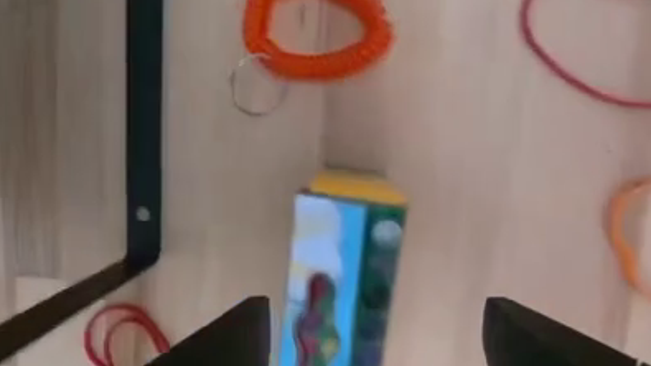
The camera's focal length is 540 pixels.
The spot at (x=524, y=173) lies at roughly 0.222 m from the camera.
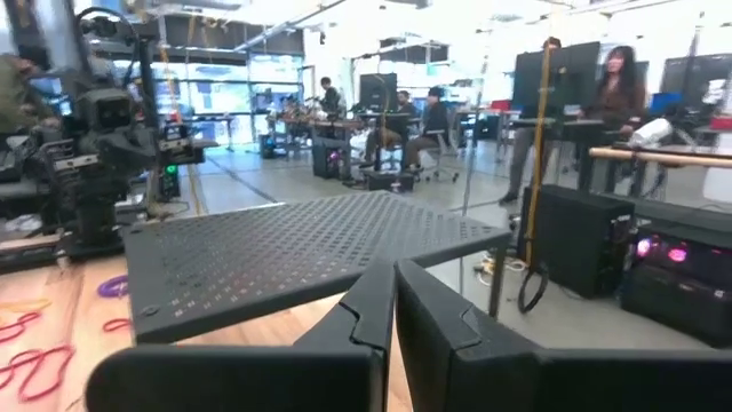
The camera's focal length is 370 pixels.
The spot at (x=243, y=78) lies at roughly 5.230 m from the camera.
